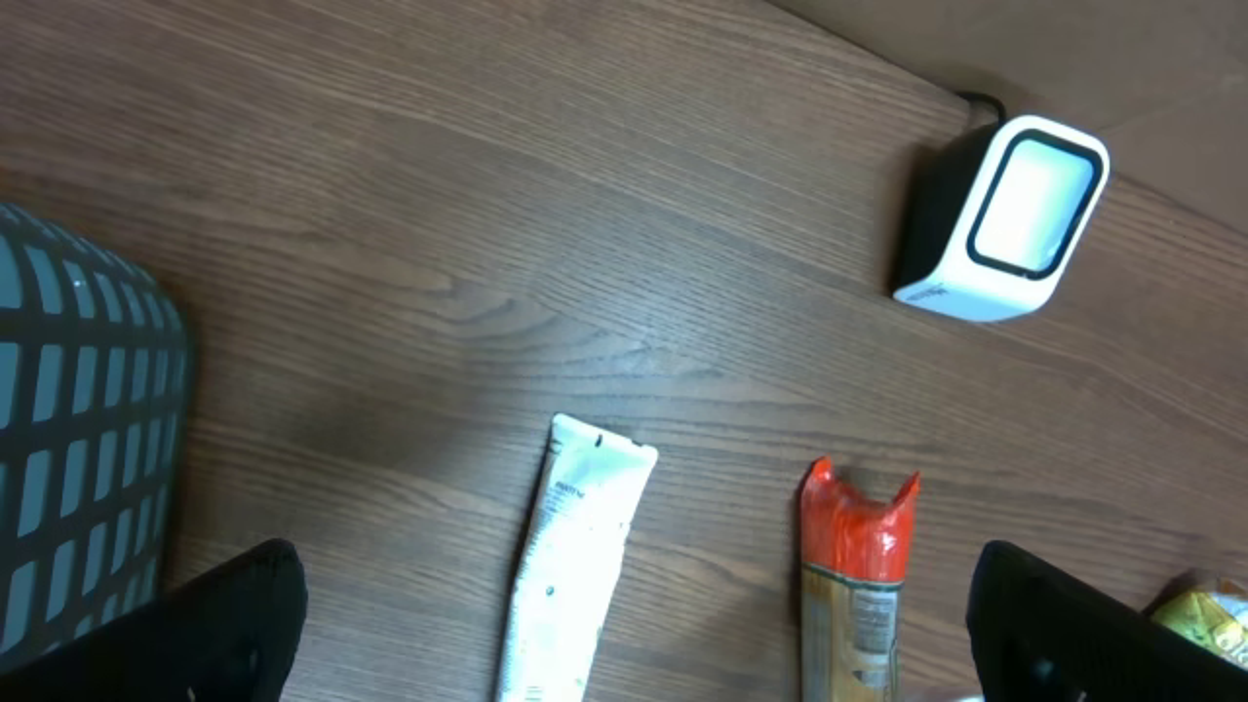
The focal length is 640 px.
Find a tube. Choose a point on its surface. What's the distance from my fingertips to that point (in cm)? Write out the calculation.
Where the fingertips would meet: at (621, 577), depth ≈ 9.5 cm
Tube: at (595, 467), depth ≈ 39.2 cm
Ahead = object depth - fingertip depth = 39.2 - 9.5 = 29.7 cm
Right of the fingertips ≈ -1.9 cm
Down from the fingertips ≈ 3.6 cm
Distance = sqrt(ahead^2 + right^2 + down^2) = sqrt(29.7^2 + (-1.9)^2 + 3.6^2) = 30.0 cm
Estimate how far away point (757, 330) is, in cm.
43.4
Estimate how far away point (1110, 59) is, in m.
0.398
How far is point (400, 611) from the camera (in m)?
0.381
